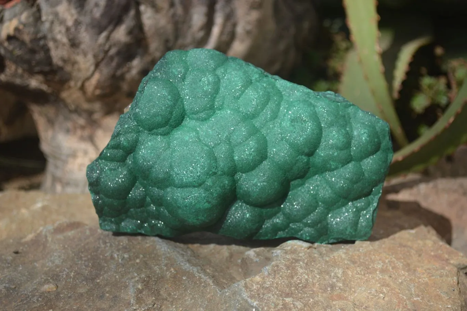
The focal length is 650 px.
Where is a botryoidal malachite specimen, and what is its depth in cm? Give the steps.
Location: (238, 156)
Edges: (105, 147), (388, 165)
Size in the image = sqrt((388 - 105)^2 + (165 - 147)^2) = 284 px
Real size ≈ 13.0 cm
Depth = focal length * real size / size in the image = 650 * 13.0 / 284 = 29.8 cm
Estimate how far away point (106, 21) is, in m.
0.341
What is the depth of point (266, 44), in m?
0.401
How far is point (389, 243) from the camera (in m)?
0.313
